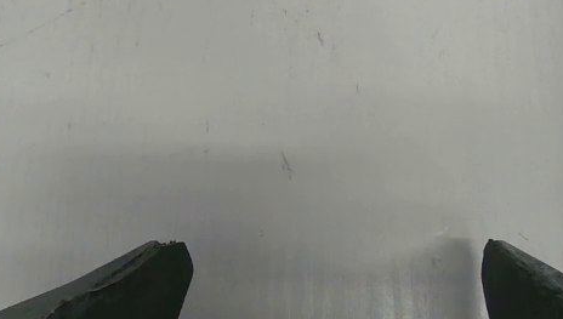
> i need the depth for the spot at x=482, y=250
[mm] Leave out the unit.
156
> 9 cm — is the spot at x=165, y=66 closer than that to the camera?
No
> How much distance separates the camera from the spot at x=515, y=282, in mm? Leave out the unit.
118
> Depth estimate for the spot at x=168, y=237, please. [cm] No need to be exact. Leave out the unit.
16
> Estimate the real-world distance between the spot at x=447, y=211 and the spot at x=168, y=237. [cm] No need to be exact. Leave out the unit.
9
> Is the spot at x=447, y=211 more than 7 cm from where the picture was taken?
Yes
